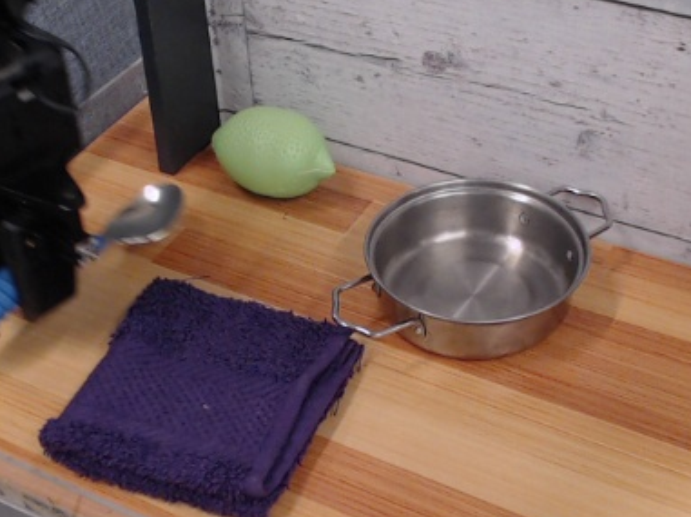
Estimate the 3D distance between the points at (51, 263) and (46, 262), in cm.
0.3
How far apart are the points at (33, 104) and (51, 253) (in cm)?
6.1
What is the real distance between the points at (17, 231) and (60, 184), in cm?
2.6
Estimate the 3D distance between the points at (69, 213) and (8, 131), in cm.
4.1
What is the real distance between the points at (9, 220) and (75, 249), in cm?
3.2
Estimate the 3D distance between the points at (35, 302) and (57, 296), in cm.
1.5
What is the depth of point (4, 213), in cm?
46.3
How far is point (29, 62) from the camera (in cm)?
43.3
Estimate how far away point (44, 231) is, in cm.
44.9
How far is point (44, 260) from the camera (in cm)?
45.9
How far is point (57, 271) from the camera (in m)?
0.479
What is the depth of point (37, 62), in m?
0.436
